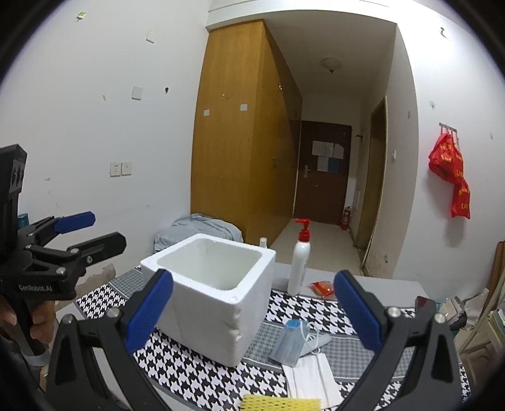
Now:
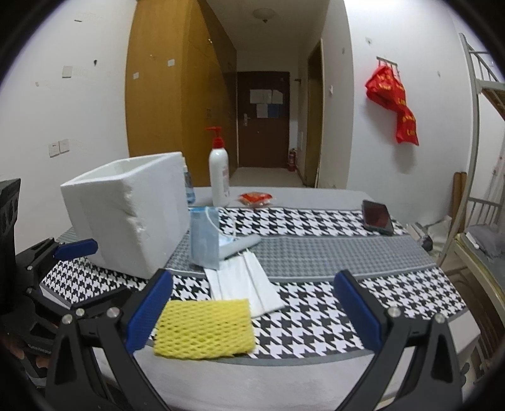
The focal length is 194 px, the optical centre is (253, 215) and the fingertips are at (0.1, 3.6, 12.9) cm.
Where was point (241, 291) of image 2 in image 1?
[312, 388]
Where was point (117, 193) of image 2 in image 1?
[226, 312]
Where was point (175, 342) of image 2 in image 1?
out of view
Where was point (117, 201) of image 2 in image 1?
[224, 317]
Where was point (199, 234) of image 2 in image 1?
[288, 342]
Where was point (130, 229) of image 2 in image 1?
[229, 338]
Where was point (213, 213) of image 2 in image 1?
[306, 327]
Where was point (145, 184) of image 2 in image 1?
[249, 299]
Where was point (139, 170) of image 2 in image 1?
[248, 291]
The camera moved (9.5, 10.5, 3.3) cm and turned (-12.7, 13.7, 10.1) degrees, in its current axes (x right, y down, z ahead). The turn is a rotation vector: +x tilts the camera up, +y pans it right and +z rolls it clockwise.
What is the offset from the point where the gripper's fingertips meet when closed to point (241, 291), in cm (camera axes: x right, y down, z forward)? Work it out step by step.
In image 1: (312, 388)
Lens distortion: too large to triangulate
Depth by eye ≈ 24.5 cm
Right of the camera ≈ -1.6 cm
Down from the camera ≈ 10.2 cm
From the fingertips = (right, down, depth) − fingertips = (-1.6, 10.2, 24.5) − (0.1, 3.6, 12.9) = (-1.7, 6.6, 11.6) cm
Would the fingertips close on that exact spot? no
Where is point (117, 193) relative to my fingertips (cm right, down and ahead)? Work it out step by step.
In image 1: (226, 312)
Lens distortion: too large to triangulate
Depth by eye ≈ 19.2 cm
Right of the camera ≈ -16.5 cm
Down from the camera ≈ -2.7 cm
From the fingertips = (right, down, depth) − fingertips = (-16.5, -2.7, 19.2) − (0.1, 3.6, 12.9) = (-16.6, -6.3, 6.3) cm
Would the fingertips close on that exact spot? no
